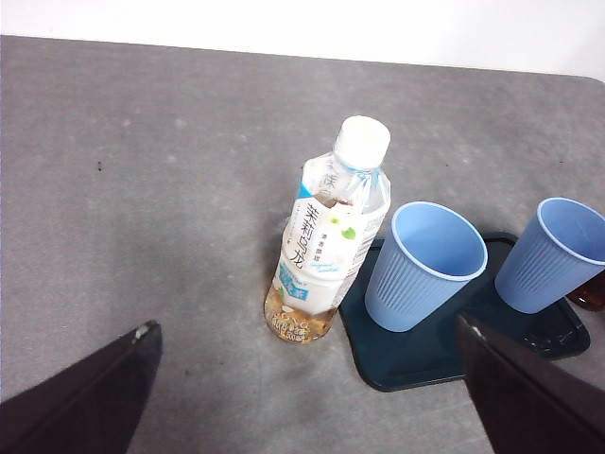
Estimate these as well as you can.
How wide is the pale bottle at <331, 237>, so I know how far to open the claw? Approx. 59 millimeters
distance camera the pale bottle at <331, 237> Approx. 278 millimeters
